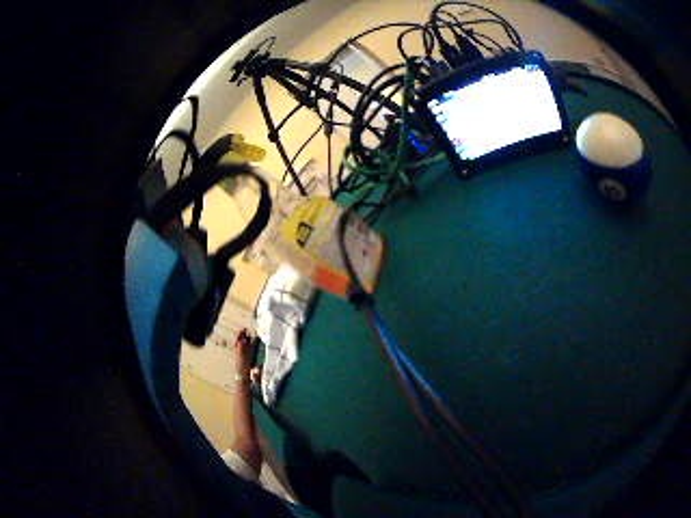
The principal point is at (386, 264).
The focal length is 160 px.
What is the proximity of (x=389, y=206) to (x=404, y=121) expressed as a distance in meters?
0.137

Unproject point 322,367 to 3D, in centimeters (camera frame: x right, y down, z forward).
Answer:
(-7.6, 12.3, 16.5)

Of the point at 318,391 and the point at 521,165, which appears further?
the point at 318,391

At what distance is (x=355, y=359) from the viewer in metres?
0.138

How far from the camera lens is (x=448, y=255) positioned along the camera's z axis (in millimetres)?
124

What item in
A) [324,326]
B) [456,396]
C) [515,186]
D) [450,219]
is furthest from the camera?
[324,326]

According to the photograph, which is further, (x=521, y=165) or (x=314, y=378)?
(x=314, y=378)

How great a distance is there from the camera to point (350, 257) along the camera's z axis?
0.158m

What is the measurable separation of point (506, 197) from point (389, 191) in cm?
19.8

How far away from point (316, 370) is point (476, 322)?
0.193 m

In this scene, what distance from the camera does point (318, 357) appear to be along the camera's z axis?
0.601 feet

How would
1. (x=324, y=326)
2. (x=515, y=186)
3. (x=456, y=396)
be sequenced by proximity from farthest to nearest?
(x=324, y=326) > (x=515, y=186) > (x=456, y=396)

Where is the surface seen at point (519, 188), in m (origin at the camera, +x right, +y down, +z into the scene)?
(0.105, -0.060, 0.097)

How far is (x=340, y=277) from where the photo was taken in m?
0.145

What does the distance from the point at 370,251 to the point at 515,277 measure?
0.451 ft

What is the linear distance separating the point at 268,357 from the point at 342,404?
0.207 meters

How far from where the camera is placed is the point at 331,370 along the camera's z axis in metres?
0.153

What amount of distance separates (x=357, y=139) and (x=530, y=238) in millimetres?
188

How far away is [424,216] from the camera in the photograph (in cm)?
17.3

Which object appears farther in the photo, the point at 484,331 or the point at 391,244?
the point at 391,244

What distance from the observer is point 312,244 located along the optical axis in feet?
0.429

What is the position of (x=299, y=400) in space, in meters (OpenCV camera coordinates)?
(-0.121, 0.189, 0.164)

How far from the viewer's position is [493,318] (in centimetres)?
7.7
